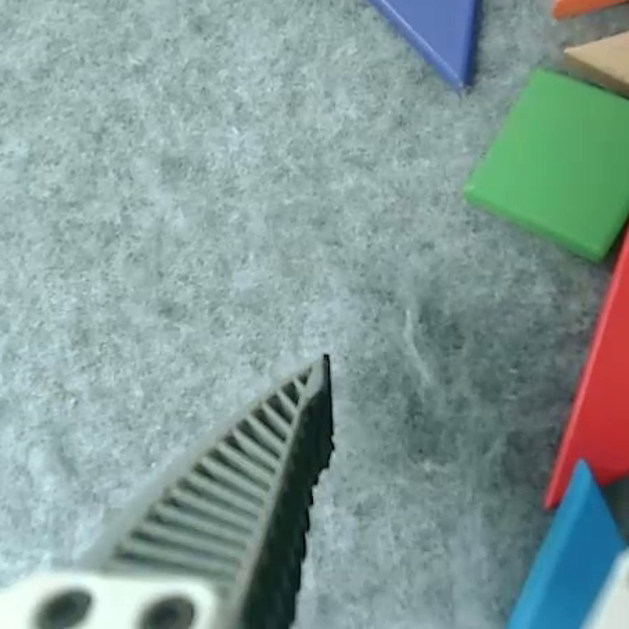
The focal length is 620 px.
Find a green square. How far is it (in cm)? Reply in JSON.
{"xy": [577, 151], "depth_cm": 14.1}
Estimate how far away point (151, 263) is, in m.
0.175
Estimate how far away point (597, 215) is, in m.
0.137
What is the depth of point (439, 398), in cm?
14.9
